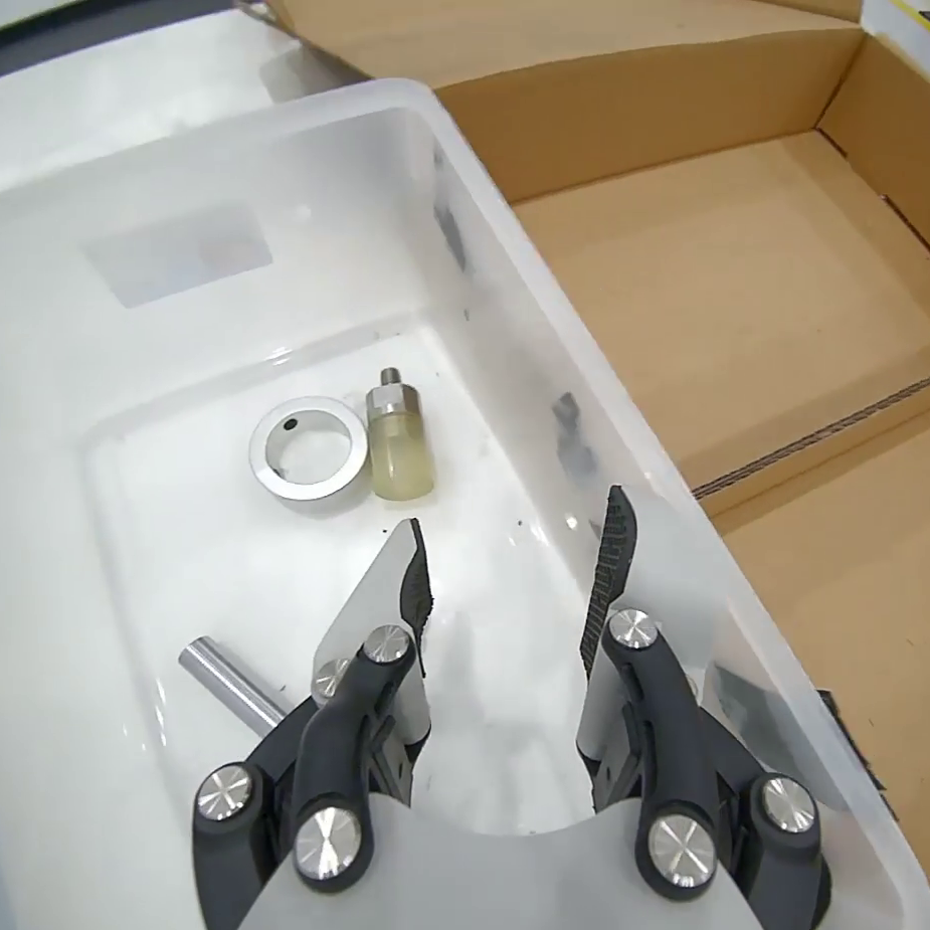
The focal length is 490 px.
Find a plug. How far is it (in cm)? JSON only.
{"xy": [400, 448], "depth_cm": 20.2}
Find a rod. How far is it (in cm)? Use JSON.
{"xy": [230, 682], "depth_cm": 17.9}
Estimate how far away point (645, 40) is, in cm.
24.4
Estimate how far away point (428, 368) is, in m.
0.235
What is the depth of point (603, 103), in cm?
25.0
